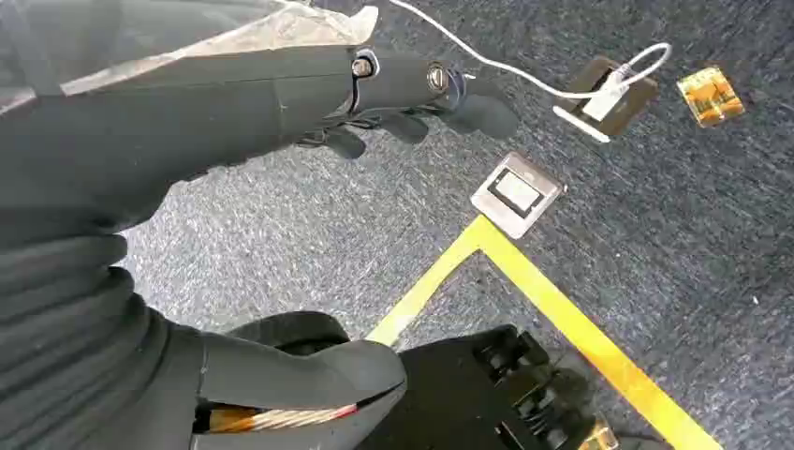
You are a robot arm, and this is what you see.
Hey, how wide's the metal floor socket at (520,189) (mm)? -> 99 mm
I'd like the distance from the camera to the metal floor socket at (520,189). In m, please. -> 0.612 m
